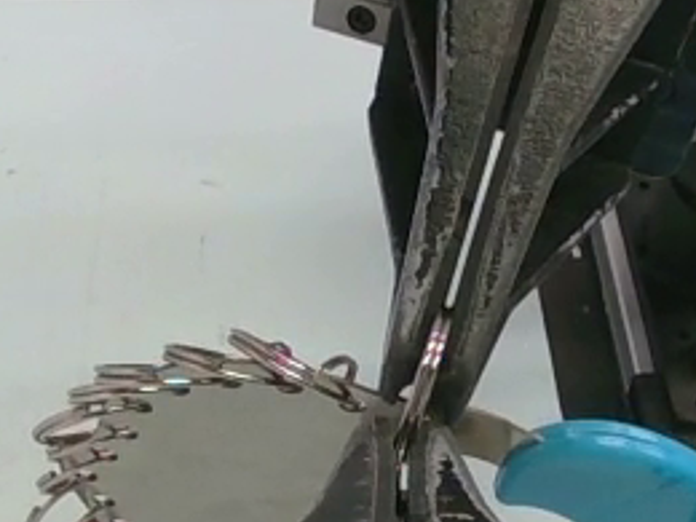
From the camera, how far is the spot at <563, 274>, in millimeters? Close to 567 mm.
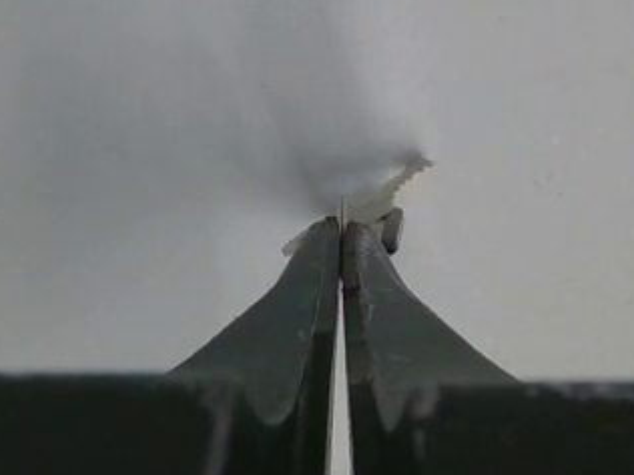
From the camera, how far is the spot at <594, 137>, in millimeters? Close to 205 mm.
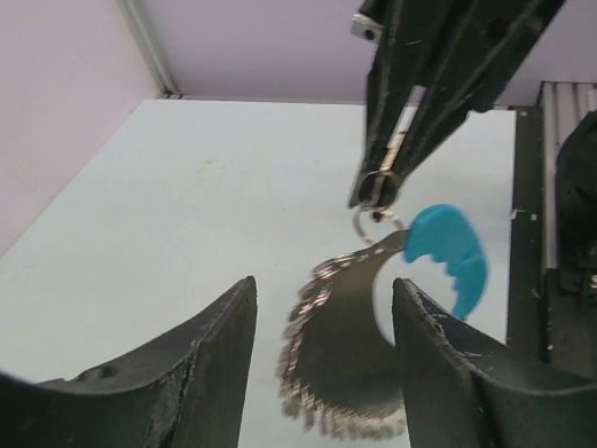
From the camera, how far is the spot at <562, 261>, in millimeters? Close to 470 mm.
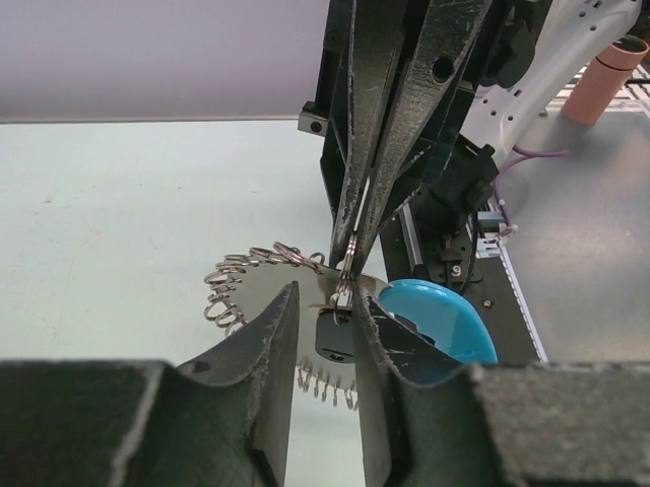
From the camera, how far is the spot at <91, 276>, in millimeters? Close to 493 mm.
